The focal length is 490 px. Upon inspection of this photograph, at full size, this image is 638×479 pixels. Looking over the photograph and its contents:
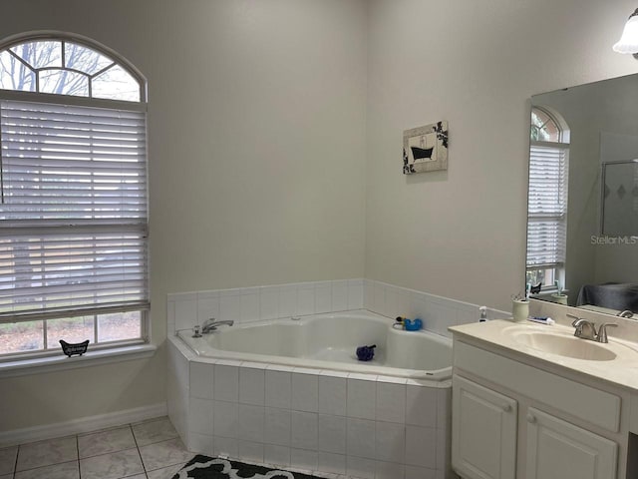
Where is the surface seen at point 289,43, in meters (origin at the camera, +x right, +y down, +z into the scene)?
(-0.21, -1.43, 3.55)

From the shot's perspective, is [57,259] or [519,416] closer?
[519,416]

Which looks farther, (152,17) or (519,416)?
(152,17)

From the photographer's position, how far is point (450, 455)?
2.39 m

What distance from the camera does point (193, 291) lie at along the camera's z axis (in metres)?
3.35

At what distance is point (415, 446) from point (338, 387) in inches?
18.6

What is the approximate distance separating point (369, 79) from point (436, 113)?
877mm

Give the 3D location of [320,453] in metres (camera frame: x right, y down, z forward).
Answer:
(0.01, 1.14, 2.60)

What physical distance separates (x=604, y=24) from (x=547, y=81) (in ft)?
1.13

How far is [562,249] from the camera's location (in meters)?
2.41

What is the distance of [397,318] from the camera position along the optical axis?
3488 mm

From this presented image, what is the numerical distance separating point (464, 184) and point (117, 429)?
2.66 metres

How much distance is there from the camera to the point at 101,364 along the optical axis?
308 cm

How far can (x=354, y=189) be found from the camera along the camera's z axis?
3.87m

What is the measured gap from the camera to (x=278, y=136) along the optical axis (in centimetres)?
355

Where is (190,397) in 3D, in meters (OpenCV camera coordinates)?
(-0.73, 0.90, 2.77)

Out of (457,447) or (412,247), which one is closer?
(457,447)

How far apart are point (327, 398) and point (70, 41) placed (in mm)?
2587

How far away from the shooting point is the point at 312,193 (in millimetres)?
3707

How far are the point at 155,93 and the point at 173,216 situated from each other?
0.80 metres

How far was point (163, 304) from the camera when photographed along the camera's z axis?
10.7 feet

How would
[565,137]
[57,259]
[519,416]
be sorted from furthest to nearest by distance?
[57,259] → [565,137] → [519,416]

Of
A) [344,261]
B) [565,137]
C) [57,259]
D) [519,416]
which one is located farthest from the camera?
[344,261]
